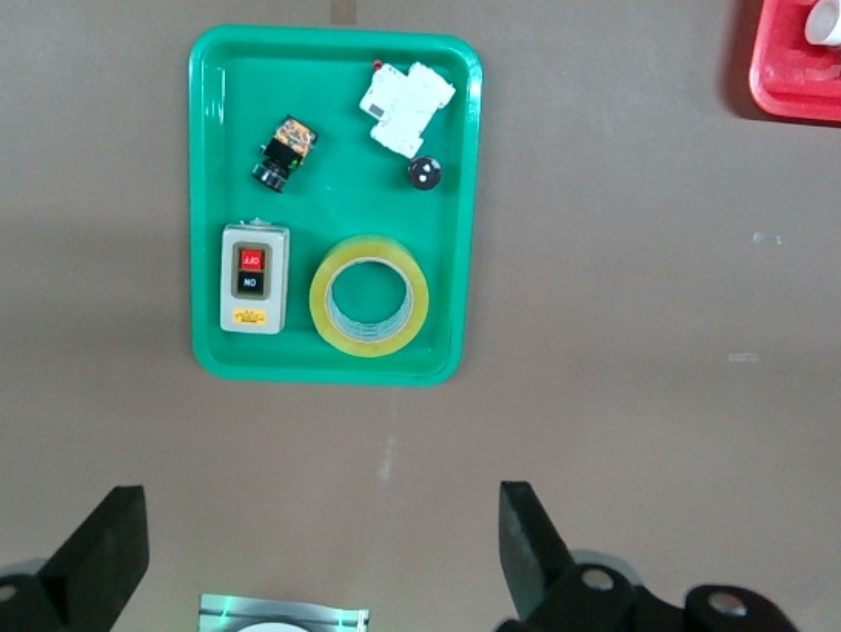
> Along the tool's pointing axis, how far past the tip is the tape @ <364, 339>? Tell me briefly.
The tape @ <364, 339> is 15.8 in ahead.
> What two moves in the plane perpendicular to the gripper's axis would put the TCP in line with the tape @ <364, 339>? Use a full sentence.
It's 0.4 in to the right and 1.6 in down in the gripper's frame.
